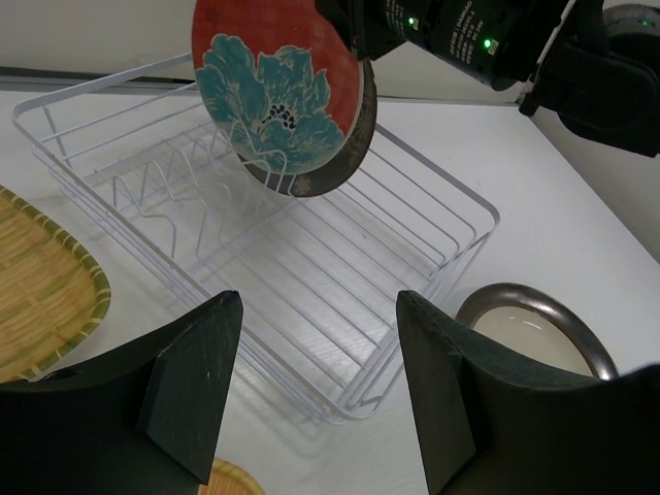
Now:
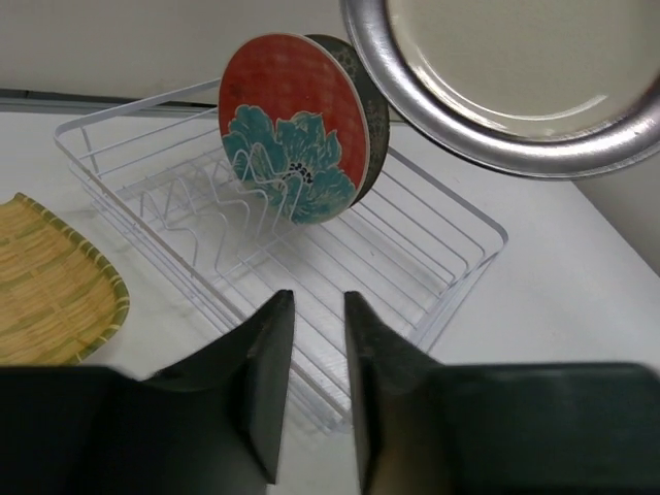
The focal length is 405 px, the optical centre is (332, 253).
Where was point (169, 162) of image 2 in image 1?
[147, 143]
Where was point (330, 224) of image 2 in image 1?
[318, 206]
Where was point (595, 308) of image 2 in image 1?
[585, 287]
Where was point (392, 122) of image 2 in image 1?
[380, 97]
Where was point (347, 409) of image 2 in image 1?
[333, 400]
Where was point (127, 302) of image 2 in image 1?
[108, 294]
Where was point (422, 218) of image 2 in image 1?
[412, 198]
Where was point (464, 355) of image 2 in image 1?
hidden
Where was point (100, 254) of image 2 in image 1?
[78, 243]
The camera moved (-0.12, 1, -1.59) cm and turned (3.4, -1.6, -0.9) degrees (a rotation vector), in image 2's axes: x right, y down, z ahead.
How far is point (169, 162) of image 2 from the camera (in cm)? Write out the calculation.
Match in image 1: (147, 143)
Lens distortion: small
Corrected for the turn = (147, 143) rotated by (-3.4, 1.6, 0.9) degrees = (165, 167)
Shift in y = 167 − 162 = 5 px, too small to triangulate
Estimated depth ≈ 55.7 cm
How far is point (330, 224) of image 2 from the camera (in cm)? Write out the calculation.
Match in image 1: (318, 206)
Lens distortion: small
Corrected for the turn = (318, 206) rotated by (-3.4, 1.6, 0.9) degrees = (330, 230)
Shift in y = 230 − 224 = 6 px, too small to triangulate
Estimated depth ≈ 56.5 cm
